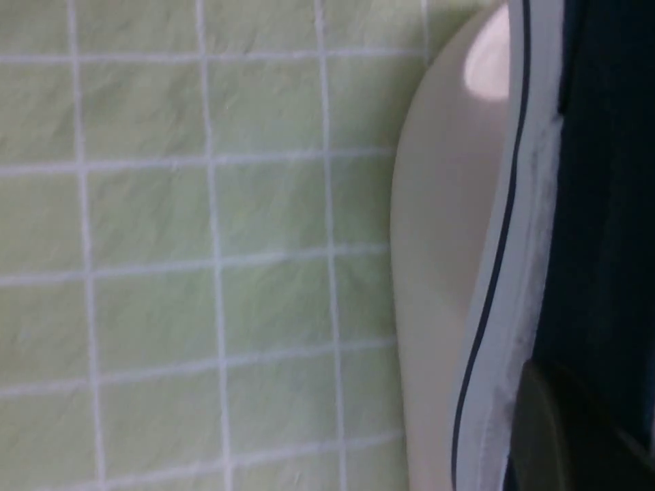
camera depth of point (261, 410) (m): 0.25
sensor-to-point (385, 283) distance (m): 0.27
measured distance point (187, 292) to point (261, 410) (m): 0.06
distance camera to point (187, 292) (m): 0.25
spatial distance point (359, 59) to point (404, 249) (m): 0.09
